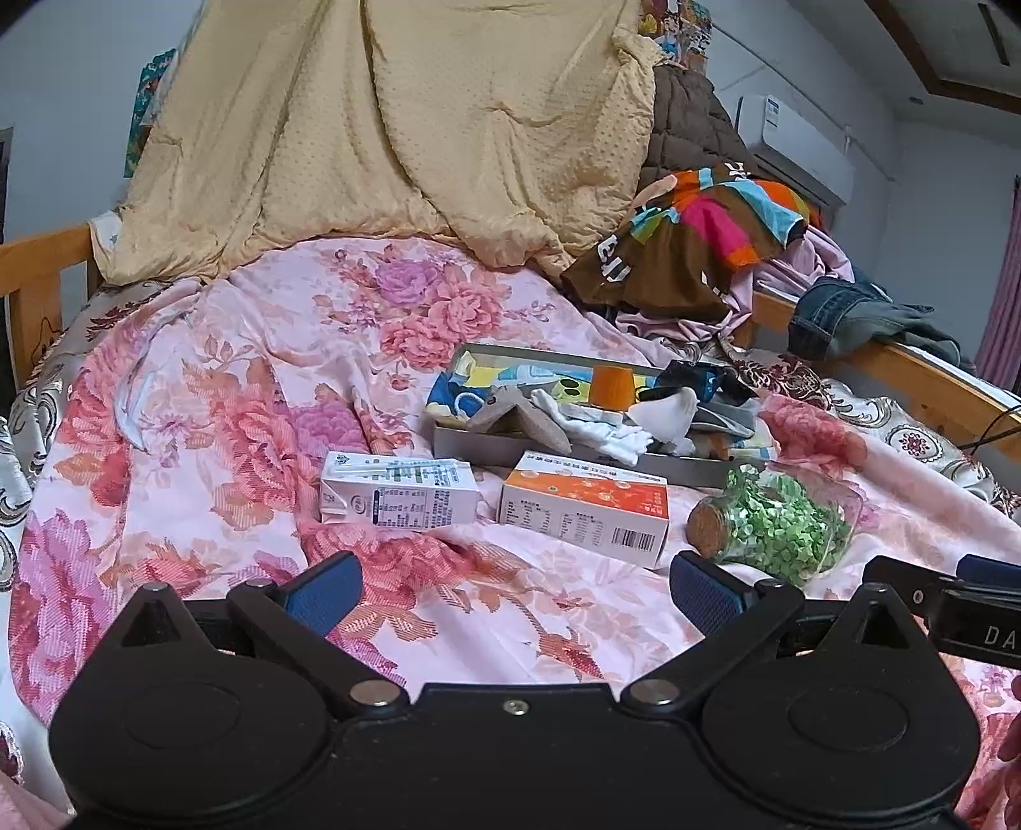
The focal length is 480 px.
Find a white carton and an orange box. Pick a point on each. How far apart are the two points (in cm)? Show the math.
White carton: pixel (399, 492), depth ≈ 32.5 cm
Orange box: pixel (584, 508), depth ≈ 34.7 cm
Gap in the image plane ≈ 13.2 cm
Depth gap = 34.7 - 32.5 = 2.2 cm
Total distance = √(gap in the image plane² + depth gap²) = √(13.2² + 2.2²) = 13.4 cm
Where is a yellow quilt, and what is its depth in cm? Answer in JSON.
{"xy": [383, 135], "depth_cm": 89.1}
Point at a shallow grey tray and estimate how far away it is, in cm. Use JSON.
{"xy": [485, 441], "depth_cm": 44.1}
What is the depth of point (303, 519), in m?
0.292
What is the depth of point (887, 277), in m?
2.232
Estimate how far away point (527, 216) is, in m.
0.910
